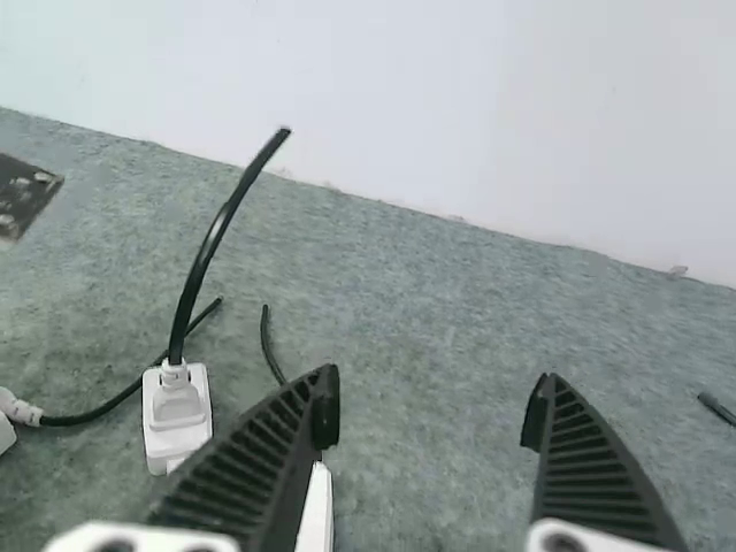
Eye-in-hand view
Prompt: I'd like to know which is nearer the camera: the block at (175, 416) or the point at (208, 358).
Response: the block at (175, 416)

Prompt: Please report the distance between the lens and the point at (581, 298).
Response: 40.7 cm

Prompt: Order the point at (31, 288) and the point at (438, 248) by distance to the camera: which is closest?
Response: the point at (31, 288)

Prompt: Is the point at (39, 293) nearer the camera than the point at (531, 477), or is it the reverse?
Response: the point at (531, 477)

Prompt: How far is the point at (64, 167) from me, looking through this camera?
Response: 45.1 cm

